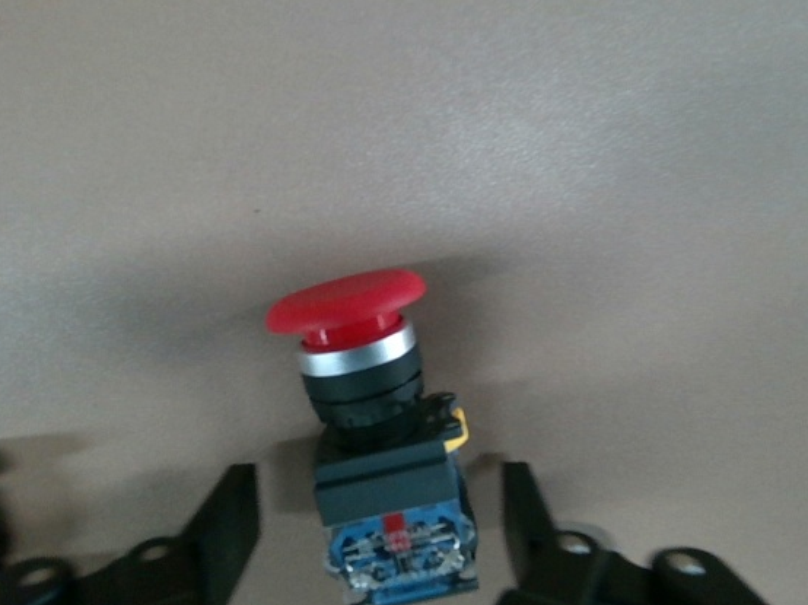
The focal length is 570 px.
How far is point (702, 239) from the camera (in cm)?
15.6
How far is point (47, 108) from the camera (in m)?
0.150
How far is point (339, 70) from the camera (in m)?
0.150
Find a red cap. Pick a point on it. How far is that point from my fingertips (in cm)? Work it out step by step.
Where the fingertips would meet: pixel (378, 484), depth ≈ 16.4 cm
Red cap: pixel (349, 312), depth ≈ 13.5 cm
Ahead = object depth − fingertip depth = 13.5 − 16.4 = -2.9 cm
Right of the fingertips ≈ -0.5 cm
Down from the fingertips ≈ -5.2 cm
Straight-line distance = √(ahead² + right² + down²) = √((-2.9)² + (-0.5)² + (-5.2)²) = 6.0 cm
